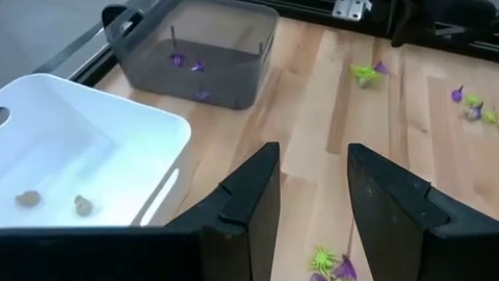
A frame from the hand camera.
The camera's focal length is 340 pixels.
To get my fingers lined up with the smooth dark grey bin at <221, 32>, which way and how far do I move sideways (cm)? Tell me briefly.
Estimate: 10.9 cm to the left.
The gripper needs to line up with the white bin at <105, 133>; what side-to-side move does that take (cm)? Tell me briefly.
Just about 20.7 cm to the left.
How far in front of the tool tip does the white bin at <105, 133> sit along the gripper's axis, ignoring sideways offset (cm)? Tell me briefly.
Around 23.4 cm forward.
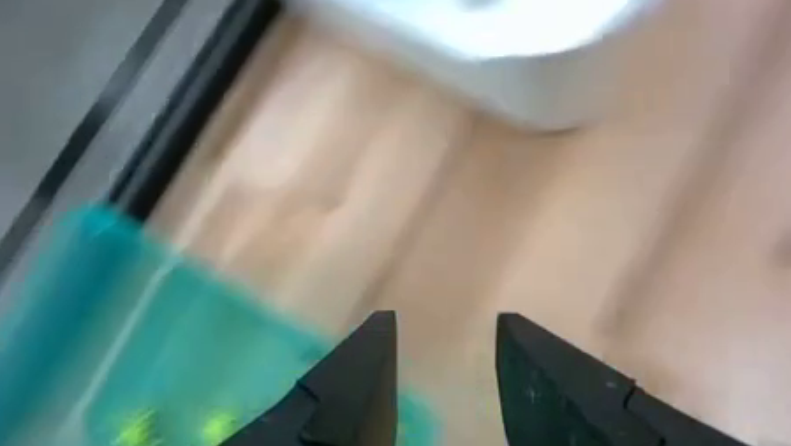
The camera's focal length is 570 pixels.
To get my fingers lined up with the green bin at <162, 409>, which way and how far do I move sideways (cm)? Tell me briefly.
Estimate: 12.6 cm to the left.
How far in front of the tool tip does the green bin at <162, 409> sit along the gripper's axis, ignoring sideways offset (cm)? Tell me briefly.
Around 13.8 cm forward.
